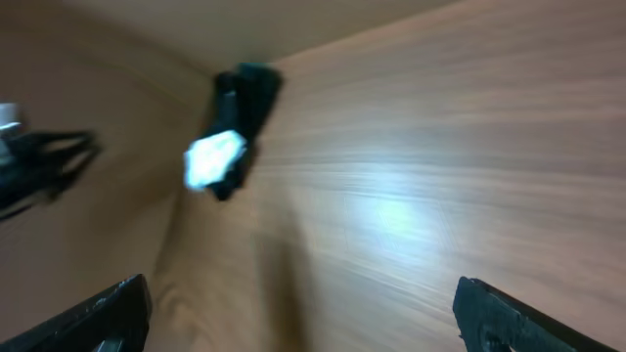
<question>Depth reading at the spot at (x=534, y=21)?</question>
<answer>about 34.4 centimeters</answer>
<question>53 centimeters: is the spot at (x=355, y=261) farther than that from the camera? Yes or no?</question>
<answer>no</answer>
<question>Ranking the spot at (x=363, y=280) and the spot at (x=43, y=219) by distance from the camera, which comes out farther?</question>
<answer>the spot at (x=43, y=219)</answer>
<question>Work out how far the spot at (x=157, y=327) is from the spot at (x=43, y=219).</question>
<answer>about 37.0 centimeters</answer>
